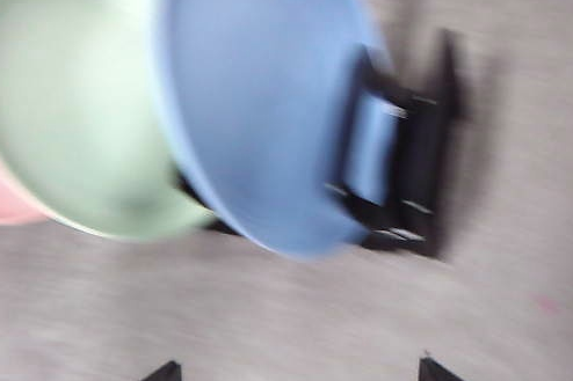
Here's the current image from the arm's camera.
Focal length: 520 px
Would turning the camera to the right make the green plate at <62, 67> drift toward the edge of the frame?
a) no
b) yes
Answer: b
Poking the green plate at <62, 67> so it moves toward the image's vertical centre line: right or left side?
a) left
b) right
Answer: a
